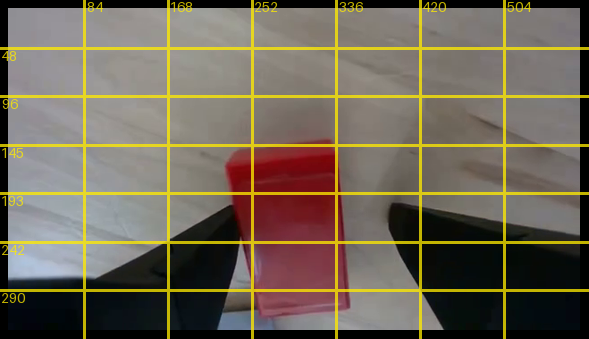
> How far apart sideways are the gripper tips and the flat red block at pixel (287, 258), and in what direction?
left by 0.012 m
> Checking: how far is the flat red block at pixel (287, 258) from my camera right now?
around 0.096 m
